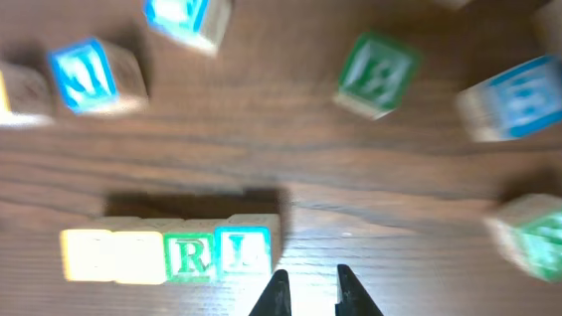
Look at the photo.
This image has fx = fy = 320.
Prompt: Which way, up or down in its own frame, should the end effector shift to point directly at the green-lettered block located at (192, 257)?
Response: down

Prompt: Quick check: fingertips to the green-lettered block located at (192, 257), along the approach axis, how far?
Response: ~7 centimeters

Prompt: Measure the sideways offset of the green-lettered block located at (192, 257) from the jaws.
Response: left: 6 centimeters

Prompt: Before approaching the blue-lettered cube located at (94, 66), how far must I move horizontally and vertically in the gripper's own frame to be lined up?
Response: left: 11 centimeters, then up: 5 centimeters

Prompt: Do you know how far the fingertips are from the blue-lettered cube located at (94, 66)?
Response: ~16 centimeters

